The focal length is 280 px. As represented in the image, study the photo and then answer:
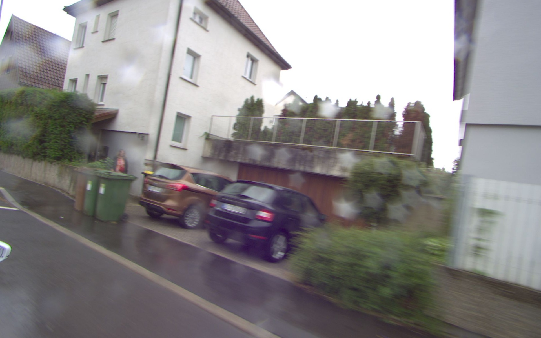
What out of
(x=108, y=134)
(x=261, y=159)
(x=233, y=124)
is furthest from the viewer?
(x=233, y=124)

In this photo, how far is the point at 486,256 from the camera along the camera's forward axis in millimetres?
2952

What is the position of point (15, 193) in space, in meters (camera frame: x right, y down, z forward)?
(-6.55, 0.43, 7.09)

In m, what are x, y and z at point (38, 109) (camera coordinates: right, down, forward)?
(-7.96, -2.20, 9.50)

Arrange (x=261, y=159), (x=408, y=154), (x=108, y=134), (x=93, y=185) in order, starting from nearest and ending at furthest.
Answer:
(x=93, y=185)
(x=408, y=154)
(x=261, y=159)
(x=108, y=134)

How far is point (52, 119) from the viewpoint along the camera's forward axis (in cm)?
901

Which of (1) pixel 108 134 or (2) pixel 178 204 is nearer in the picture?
(2) pixel 178 204

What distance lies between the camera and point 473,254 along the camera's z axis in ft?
10.1

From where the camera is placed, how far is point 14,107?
1076 cm

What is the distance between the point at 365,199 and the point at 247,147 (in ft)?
20.2

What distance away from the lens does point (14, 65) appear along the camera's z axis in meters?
19.6

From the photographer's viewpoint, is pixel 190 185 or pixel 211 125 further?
pixel 211 125

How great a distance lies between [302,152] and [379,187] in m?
4.39

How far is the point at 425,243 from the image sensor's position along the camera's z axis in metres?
3.79

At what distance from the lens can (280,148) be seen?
399 inches

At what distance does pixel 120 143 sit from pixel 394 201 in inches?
410

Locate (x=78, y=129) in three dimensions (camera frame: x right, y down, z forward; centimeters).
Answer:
(-631, -147, 906)

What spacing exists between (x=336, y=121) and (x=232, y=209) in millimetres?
6252

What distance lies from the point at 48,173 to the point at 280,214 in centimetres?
861

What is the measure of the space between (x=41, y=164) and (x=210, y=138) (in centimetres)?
599

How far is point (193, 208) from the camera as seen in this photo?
702 centimetres

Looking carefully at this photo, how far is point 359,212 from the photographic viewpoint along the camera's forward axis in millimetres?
5921

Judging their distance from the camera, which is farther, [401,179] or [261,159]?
[261,159]
